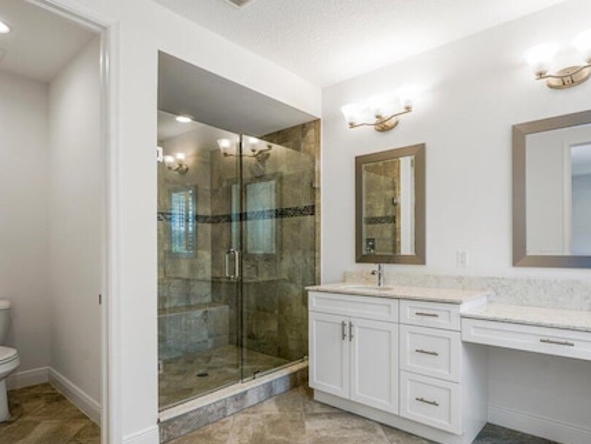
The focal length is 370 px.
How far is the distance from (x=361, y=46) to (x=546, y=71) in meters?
1.18

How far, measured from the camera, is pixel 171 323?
2645mm

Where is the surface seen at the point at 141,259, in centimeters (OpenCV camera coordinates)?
(-86, 22, 208)

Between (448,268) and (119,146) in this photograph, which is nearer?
(119,146)

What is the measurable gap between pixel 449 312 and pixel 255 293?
5.81ft

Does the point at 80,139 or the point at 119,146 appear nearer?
the point at 119,146

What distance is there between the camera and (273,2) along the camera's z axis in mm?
2226

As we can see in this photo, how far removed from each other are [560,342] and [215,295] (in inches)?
94.7

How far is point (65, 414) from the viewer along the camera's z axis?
2500mm

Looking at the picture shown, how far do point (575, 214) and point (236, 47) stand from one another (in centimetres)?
240

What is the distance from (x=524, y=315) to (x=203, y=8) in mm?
2528

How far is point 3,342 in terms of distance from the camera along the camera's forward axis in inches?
110

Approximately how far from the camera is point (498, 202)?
2.40m

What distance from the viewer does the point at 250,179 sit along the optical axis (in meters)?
3.31

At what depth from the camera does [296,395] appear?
9.42 ft

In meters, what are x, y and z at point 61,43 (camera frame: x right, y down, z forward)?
(-1.56, -1.18, 2.55)

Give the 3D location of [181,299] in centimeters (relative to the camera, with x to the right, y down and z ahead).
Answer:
(-88, 60, 284)

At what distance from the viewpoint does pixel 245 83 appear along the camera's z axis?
276 cm

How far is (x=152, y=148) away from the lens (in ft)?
7.10

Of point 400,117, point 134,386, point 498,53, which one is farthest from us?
point 400,117

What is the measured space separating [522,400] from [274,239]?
7.25ft

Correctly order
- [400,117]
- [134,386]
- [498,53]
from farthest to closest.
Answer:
[400,117] > [498,53] > [134,386]

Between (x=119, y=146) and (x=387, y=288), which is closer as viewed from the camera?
(x=119, y=146)
